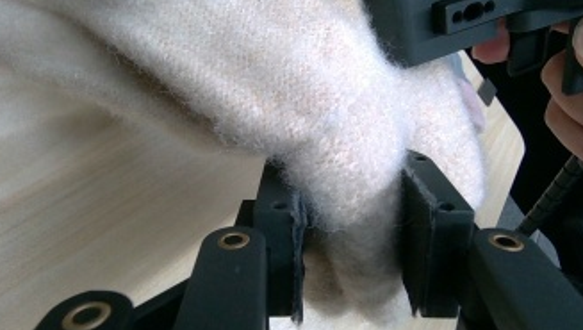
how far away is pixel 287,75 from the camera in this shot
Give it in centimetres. 7.6 cm
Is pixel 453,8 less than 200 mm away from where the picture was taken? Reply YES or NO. YES
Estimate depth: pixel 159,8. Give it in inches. 3.2 in
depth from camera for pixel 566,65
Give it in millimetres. 127 mm
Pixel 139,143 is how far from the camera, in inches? 7.4 in
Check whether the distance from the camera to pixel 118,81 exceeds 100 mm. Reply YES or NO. NO
